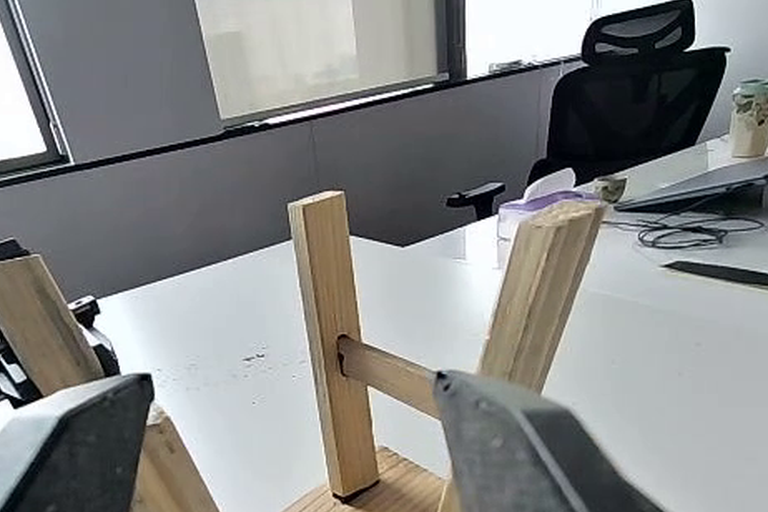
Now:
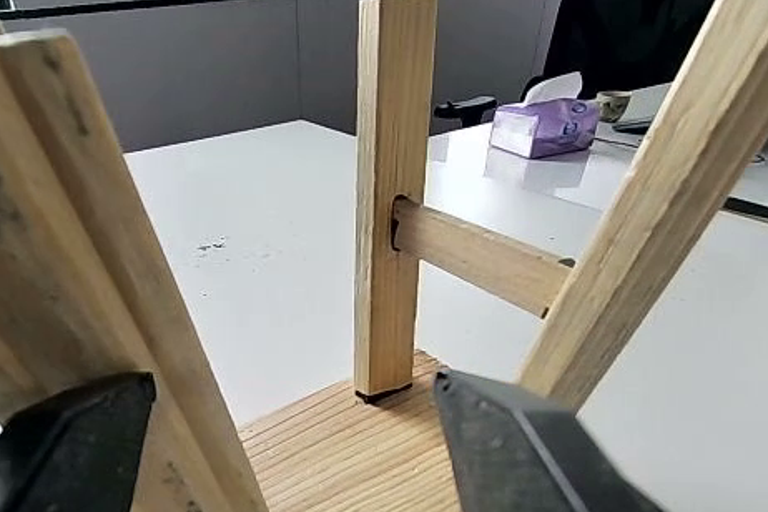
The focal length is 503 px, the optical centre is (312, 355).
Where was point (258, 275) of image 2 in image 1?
[299, 381]
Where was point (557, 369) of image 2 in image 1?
hidden
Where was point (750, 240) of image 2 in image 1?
[752, 309]
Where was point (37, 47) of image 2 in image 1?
moved
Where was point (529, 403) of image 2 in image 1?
on the gripper
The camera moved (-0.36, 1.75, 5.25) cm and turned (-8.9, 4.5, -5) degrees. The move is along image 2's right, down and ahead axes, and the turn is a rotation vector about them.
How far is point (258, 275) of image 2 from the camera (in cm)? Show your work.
Same point in image 1: (299, 381)
Lens distortion: small
With the camera's turn undone = (299, 381) rotated by (8.9, -4.5, 5) degrees = (260, 300)
Shift in y = 300 - 275 = 25 px
Pixels from centre = 300 - 355 = -55 px
Depth = (focal length · move down - pixels from centre · move ahead) / shift = (503 · 1.75 - (-55) · 5.25) / 25 = (880.25 - (-288.75)) / 25 = 1169 / 25 = 46.8 cm
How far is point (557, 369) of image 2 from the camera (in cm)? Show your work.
Same point in image 1: hidden, so can't triangulate
Depth by eye ≈ 14.4 cm
